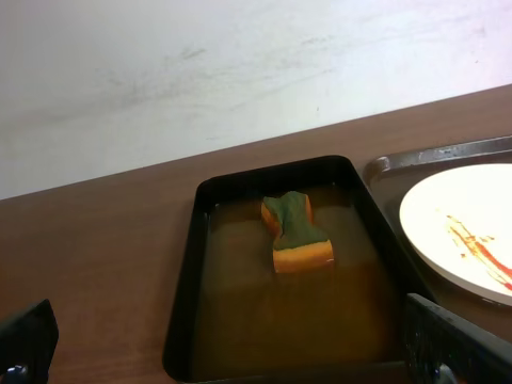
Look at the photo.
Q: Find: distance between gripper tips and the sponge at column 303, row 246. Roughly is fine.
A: 24 cm.
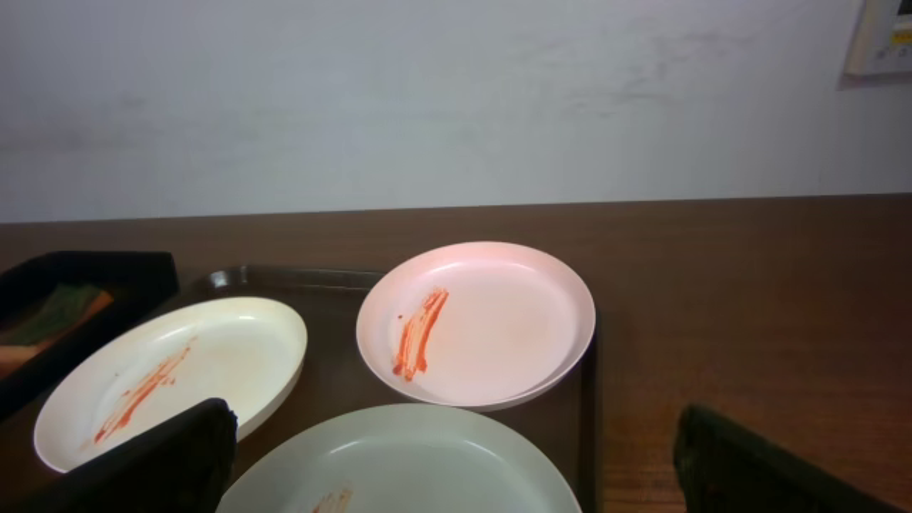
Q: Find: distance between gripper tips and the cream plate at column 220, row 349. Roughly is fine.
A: 37 cm.
